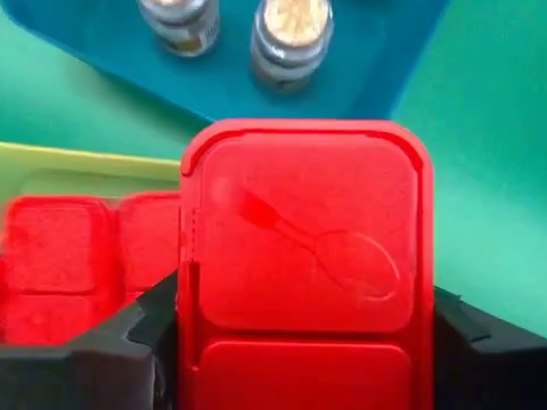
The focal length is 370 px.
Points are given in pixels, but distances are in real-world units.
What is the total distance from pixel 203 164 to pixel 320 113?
17.7 cm

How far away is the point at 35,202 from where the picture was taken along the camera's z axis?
0.141m

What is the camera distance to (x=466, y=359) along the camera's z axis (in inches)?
2.44

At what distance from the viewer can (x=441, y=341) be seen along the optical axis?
0.224 feet

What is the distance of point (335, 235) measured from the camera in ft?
0.227

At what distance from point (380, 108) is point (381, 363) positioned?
0.145 metres

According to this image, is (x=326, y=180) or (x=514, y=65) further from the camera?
(x=514, y=65)

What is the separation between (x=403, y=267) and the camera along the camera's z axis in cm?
6.9

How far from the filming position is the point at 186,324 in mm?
69

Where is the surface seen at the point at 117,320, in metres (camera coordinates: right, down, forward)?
(-0.028, 0.021, 0.066)

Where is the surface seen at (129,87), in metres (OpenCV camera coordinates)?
(-0.091, -0.074, 0.228)

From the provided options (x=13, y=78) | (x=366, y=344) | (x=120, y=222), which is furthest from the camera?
(x=13, y=78)

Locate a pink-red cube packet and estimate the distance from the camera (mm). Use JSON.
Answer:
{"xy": [304, 246], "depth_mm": 69}

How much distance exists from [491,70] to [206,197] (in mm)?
245

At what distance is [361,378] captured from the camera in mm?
67

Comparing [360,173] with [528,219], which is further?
[528,219]

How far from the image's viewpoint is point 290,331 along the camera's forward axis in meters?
0.068
